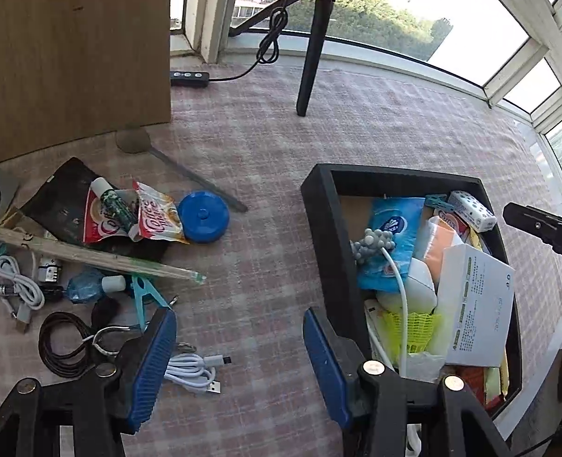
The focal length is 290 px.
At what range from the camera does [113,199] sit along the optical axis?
0.208 m

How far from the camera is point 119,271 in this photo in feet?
0.635

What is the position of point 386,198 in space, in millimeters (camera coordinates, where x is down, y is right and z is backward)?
(-35, 123, -315)

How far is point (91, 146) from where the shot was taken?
0.234m

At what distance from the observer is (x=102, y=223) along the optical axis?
209mm

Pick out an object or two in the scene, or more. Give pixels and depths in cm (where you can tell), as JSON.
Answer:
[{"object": "white USB cable", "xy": [193, 371]}, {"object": "ring-light tripod", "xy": [310, 60]}, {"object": "wooden panel", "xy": [21, 37]}, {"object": "teal clothespin", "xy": [139, 297], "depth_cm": 19.6}, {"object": "black cord coil", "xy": [63, 343]}, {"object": "black bin", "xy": [319, 224], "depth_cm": 25.9}]

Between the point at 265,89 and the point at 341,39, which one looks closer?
the point at 265,89

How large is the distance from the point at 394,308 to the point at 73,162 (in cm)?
33.9

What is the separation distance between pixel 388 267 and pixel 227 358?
160mm

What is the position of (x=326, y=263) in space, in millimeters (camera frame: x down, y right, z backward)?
(31, 41, -253)

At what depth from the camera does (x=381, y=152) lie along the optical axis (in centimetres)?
36.4

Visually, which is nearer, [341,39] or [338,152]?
[338,152]

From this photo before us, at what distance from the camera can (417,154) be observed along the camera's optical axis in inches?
15.68

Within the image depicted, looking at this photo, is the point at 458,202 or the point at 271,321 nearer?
the point at 271,321

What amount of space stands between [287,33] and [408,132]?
0.836ft

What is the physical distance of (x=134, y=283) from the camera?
7.73 inches

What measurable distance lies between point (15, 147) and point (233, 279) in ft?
0.901

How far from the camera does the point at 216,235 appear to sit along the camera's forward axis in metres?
0.237
